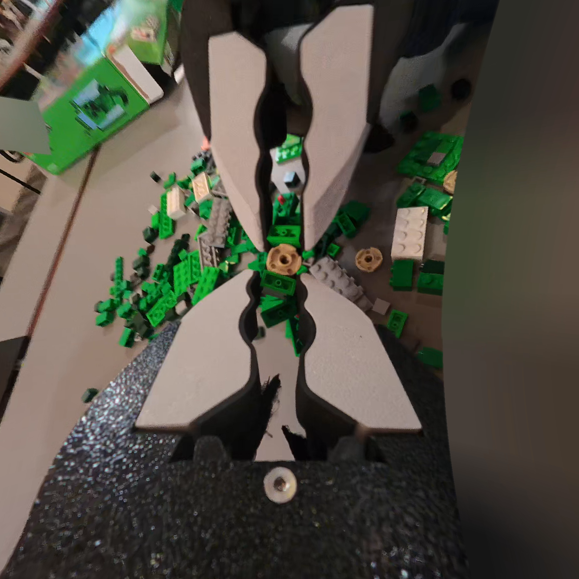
Operator: how much further back is the green plate assembly at (430, 158) compared to the small green brick at (277, 282)
(in mm)
Robot: 52
Operator: camera-to-green set box at (93, 112) minus camera-to-grey plate at (339, 280), in mm?
Robot: 252
Operator: Quick one: depth of the white brick at (409, 233), in mm?
Robot: 159
